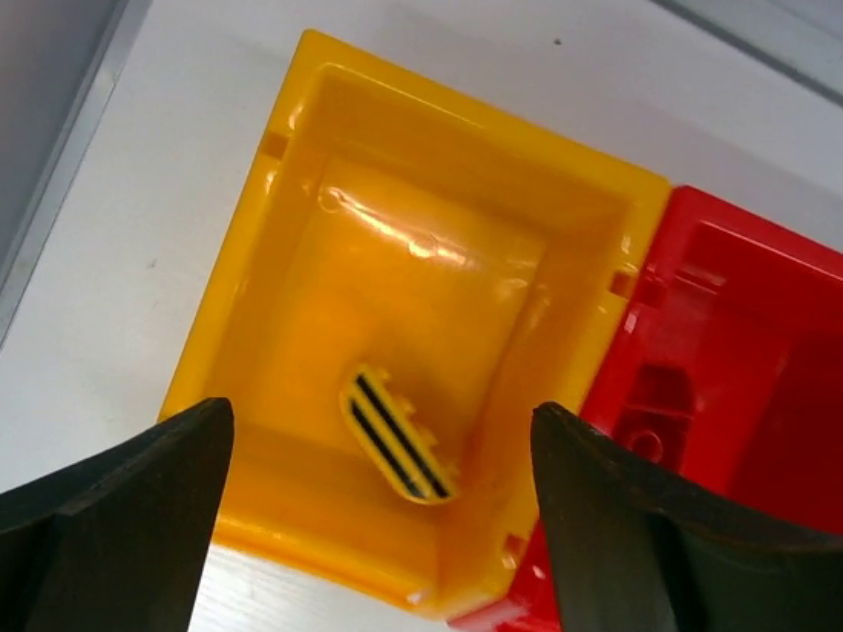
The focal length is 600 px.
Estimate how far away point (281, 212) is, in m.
0.194
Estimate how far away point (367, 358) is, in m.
0.252
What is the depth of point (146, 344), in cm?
25.2
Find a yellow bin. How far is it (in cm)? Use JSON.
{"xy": [420, 235], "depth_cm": 25.0}
